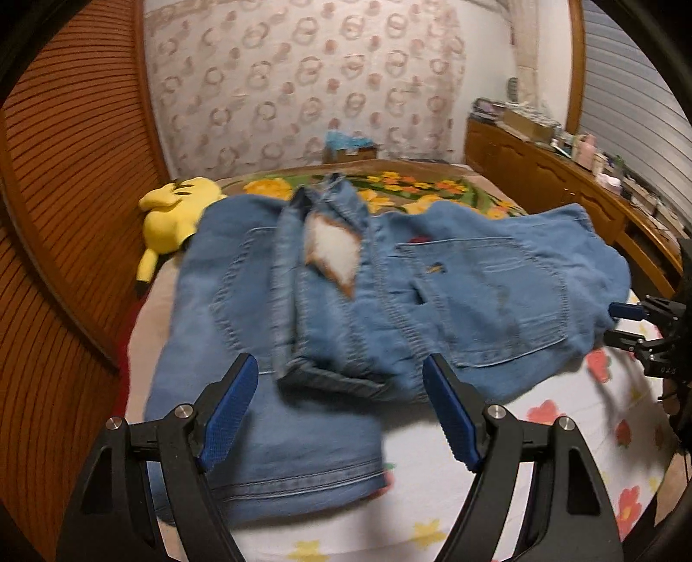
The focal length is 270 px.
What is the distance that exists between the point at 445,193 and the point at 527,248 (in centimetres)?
92.0

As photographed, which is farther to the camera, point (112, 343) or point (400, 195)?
point (400, 195)

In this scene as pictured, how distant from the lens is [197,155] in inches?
61.31

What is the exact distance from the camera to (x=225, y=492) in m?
0.101

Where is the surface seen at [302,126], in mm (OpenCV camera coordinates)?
(-248, -1145, 1587)

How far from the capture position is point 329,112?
5.075 ft

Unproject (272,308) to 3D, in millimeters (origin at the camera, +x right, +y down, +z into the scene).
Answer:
(-49, 12, 195)

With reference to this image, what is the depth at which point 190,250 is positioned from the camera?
21.0 cm

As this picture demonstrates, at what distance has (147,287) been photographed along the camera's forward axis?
638mm

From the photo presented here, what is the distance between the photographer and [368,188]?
1.035m

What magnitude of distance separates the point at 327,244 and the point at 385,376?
0.100 metres

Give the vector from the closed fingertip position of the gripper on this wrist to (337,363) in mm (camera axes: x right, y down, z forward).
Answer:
(0, 3, 7)

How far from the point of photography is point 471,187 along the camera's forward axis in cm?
109.4

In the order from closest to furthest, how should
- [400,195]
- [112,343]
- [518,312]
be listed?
[518,312] < [112,343] < [400,195]

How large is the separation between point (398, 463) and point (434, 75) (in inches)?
84.44

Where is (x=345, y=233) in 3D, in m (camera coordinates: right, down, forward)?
(0.006, -0.048, 0.217)

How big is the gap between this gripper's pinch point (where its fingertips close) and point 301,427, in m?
0.044

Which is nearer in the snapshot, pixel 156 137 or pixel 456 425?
pixel 456 425

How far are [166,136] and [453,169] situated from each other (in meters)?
1.912

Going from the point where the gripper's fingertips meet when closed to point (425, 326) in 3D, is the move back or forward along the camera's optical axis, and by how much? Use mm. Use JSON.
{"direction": "forward", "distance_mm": 48}

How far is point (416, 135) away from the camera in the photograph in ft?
5.552

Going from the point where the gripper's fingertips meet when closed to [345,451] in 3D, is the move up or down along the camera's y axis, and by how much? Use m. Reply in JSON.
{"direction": "down", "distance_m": 0.052}

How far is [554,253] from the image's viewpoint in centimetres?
23.2

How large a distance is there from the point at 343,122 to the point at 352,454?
6.461 feet

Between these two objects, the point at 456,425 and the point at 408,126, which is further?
the point at 408,126

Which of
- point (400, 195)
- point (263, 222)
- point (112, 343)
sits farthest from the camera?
point (400, 195)

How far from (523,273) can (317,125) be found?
1823mm
